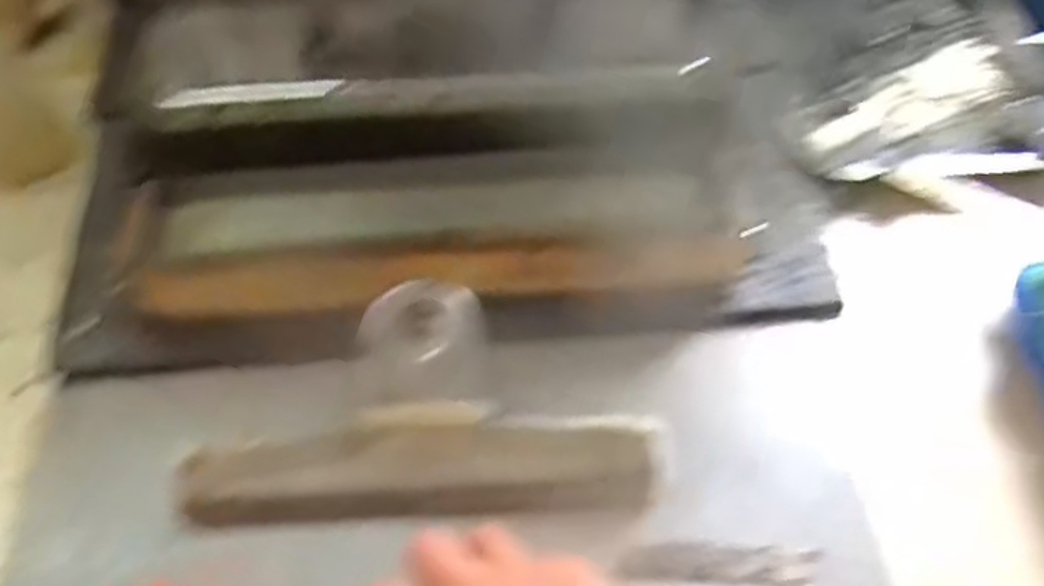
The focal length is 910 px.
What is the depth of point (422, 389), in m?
0.411
